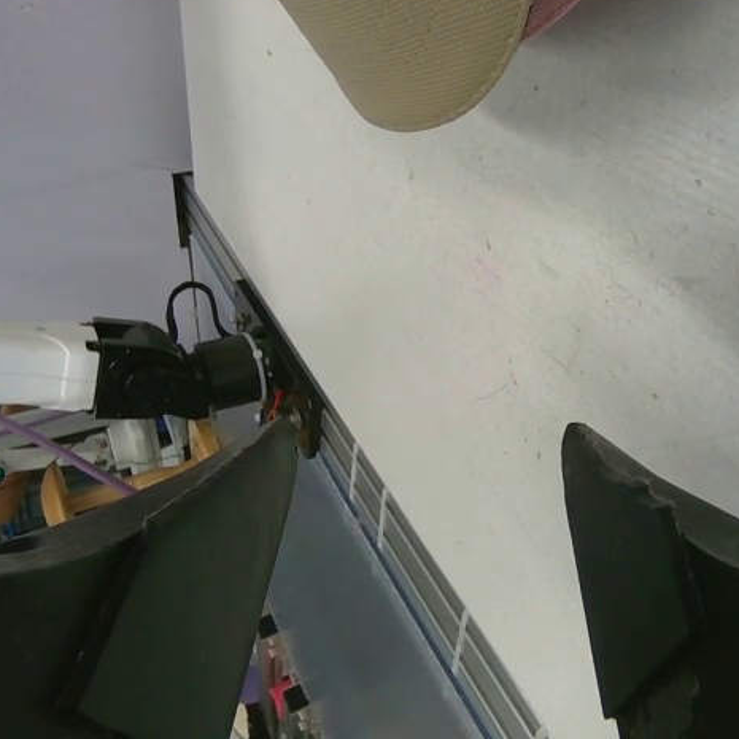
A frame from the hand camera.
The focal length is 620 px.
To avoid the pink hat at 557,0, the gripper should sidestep left.
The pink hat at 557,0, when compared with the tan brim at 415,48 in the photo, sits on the right.
